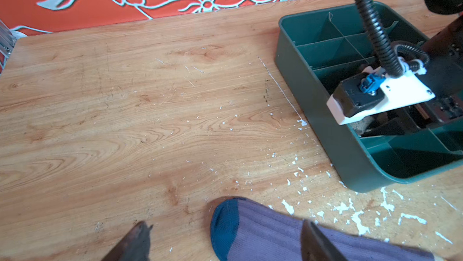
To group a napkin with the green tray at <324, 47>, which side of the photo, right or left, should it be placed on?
Right.
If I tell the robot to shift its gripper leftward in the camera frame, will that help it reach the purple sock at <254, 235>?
No.
